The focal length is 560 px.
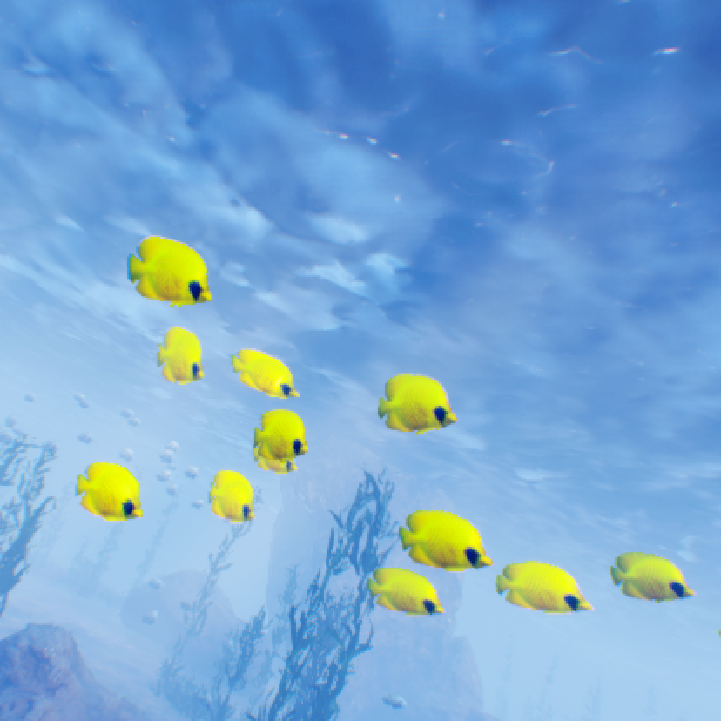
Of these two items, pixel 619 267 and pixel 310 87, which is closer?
pixel 310 87

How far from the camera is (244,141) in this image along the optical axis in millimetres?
12555

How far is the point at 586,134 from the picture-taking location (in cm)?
986

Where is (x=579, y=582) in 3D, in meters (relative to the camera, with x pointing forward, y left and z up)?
(38.77, -15.10, -15.66)

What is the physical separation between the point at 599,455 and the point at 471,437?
15.6 feet

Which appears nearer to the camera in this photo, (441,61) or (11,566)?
(441,61)

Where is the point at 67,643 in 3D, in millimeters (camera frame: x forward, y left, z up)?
(11331, 6576, -6335)

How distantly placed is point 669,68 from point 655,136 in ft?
3.63

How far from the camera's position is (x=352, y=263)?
595 inches

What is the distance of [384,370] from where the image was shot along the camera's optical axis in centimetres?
2003

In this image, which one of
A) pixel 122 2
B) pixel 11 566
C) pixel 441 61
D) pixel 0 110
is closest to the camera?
pixel 441 61

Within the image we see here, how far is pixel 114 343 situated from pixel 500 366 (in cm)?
2051

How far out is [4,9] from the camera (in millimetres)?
11581

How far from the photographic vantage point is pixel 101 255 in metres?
19.8

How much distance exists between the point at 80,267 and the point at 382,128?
15.3 metres

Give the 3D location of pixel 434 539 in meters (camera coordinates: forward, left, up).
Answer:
(3.96, -0.52, -1.30)

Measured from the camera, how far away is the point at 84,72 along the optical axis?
12.3 m

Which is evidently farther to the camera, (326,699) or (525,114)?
(326,699)

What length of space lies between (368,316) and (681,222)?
852 centimetres

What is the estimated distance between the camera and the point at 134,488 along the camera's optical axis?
150 inches

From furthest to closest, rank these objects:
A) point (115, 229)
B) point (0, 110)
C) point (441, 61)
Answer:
point (115, 229)
point (0, 110)
point (441, 61)

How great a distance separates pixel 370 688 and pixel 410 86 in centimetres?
2489

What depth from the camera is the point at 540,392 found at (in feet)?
57.8
